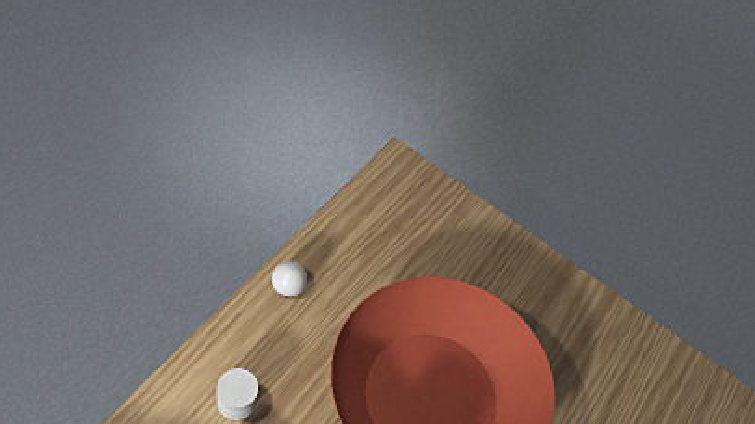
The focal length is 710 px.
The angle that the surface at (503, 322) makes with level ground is 55°.
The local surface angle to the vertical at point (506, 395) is 46°.
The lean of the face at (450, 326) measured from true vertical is 46°.
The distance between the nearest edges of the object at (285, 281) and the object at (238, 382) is 11 centimeters.
